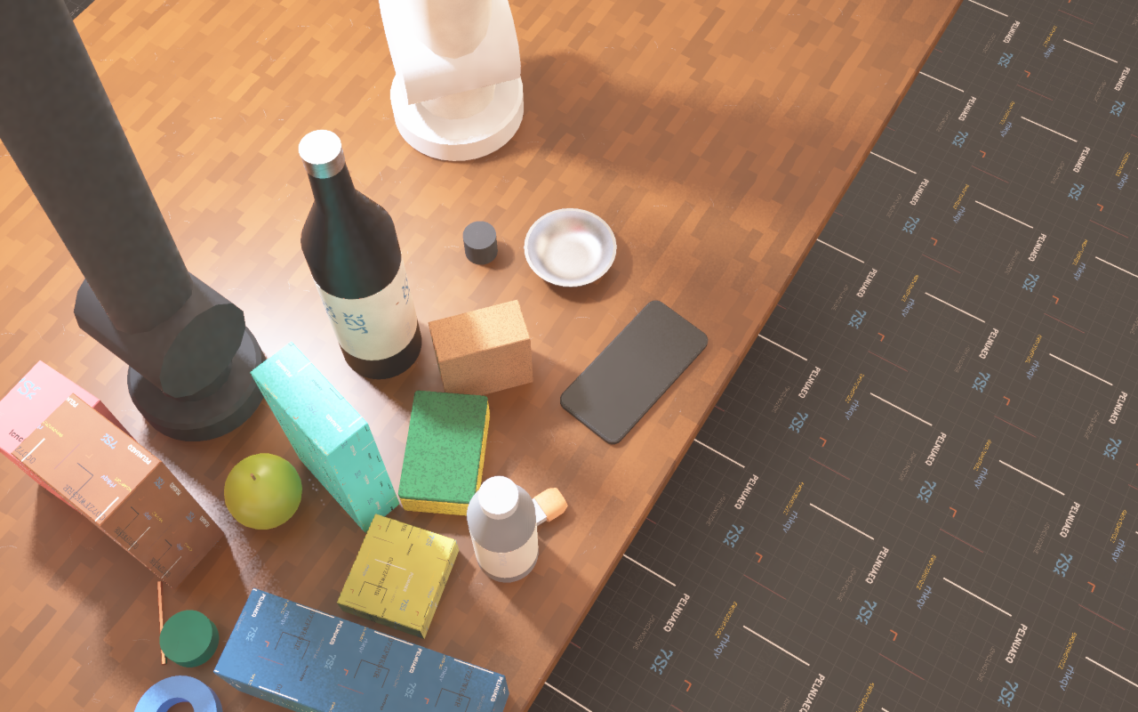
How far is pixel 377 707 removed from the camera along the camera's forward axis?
32.83 inches

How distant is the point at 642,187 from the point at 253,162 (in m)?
0.404

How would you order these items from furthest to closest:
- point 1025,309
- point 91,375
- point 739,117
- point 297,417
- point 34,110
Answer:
1. point 1025,309
2. point 739,117
3. point 91,375
4. point 297,417
5. point 34,110

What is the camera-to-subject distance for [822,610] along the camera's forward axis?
1570 mm

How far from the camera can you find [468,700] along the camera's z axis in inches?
32.91

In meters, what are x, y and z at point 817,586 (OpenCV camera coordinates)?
(0.355, 0.329, 1.585)

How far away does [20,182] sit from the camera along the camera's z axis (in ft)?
3.750

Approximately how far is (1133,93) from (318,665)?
1810 millimetres

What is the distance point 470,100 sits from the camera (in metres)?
1.117

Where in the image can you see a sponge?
(444, 452)

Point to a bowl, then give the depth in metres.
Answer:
[570, 247], 1.104 metres

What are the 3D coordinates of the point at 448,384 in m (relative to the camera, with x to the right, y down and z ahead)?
(-0.108, 0.025, 0.993)

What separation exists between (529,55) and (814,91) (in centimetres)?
31.3

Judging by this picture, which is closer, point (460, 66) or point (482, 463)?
point (482, 463)

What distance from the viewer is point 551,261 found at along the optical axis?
1.096m

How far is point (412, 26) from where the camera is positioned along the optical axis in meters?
1.025

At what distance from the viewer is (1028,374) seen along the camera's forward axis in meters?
1.740

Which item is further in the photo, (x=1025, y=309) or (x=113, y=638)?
(x=1025, y=309)

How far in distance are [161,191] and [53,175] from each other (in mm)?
438
